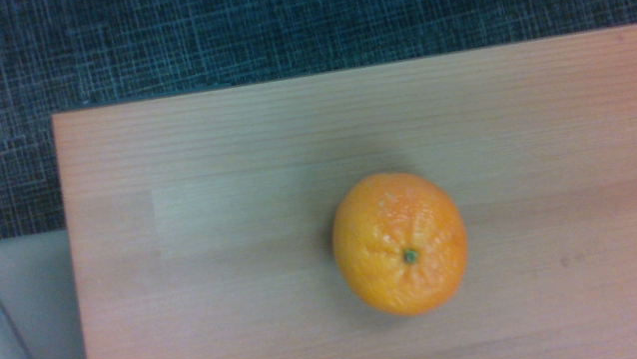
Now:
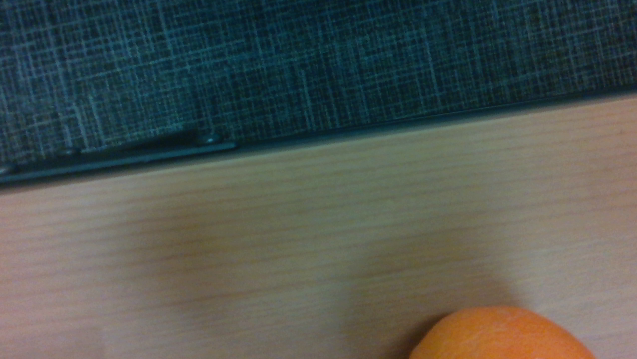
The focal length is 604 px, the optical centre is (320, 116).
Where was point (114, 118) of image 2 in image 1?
hidden
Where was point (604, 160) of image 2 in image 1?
[470, 88]
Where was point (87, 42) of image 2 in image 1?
[136, 61]
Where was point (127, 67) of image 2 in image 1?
[169, 81]
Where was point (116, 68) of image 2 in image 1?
[160, 82]
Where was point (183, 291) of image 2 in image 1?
[199, 170]
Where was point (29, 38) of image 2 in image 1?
[89, 59]
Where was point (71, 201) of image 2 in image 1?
[131, 113]
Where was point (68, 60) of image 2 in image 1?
[121, 76]
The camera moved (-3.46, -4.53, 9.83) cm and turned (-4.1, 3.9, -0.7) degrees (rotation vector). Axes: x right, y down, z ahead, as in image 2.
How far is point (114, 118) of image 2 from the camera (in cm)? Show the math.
Same point in image 1: hidden, so can't triangulate
Estimated depth ~ 60.0 cm
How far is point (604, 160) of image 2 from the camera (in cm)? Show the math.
Same point in image 1: (470, 88)
Lens distortion: small
Without the rotation = (470, 88) rotated by (4.1, -3.9, 0.7) degrees = (428, 47)
Disparity in x = 428 - 604 = -176 px
Pixels from centre = 428 - 320 = 108 px
Depth = (focal length * move right - pixels from centre * move ahead) / disparity = (604 * (-3.46) - 108 * 9.83) / (-176) = (-2089.84 - 1061.64) / (-176) = -3151.48 / (-176) = 17.9 cm
